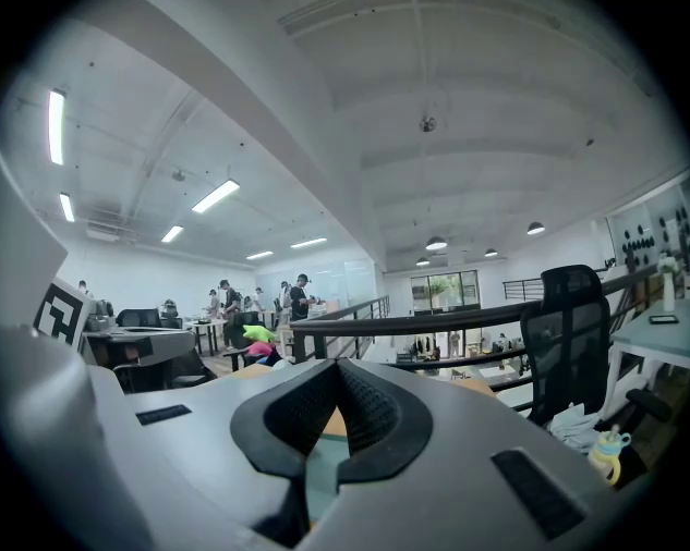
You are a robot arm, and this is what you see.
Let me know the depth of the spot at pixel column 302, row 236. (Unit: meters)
about 5.86 metres

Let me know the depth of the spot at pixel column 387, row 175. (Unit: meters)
about 3.16 metres

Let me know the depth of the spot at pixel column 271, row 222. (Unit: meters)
about 4.79 metres

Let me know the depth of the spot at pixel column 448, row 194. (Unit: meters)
about 3.66 metres

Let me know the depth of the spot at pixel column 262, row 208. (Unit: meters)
about 3.97 metres

